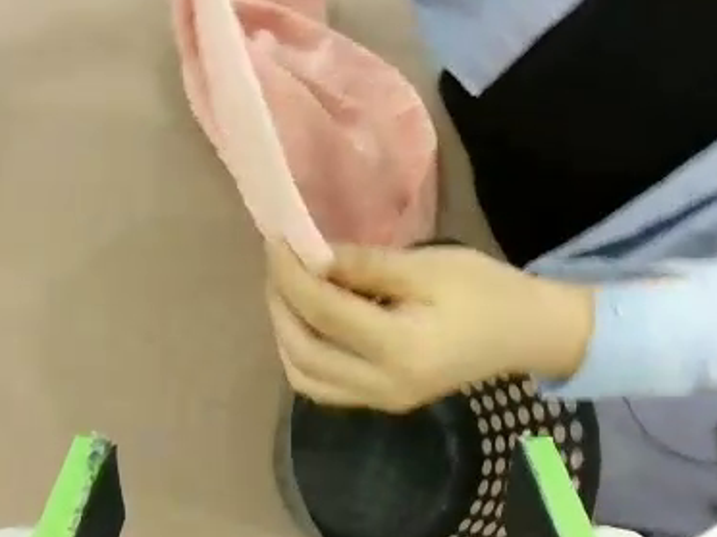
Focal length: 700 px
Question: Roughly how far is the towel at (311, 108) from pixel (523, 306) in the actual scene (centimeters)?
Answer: ~38.3 cm

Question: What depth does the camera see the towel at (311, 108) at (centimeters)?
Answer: ~67.7 cm

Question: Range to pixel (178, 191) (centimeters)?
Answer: ~68.3 cm

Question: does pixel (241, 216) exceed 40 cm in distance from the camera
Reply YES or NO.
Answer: YES

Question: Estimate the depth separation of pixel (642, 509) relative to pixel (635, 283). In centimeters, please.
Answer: ~134.0 cm

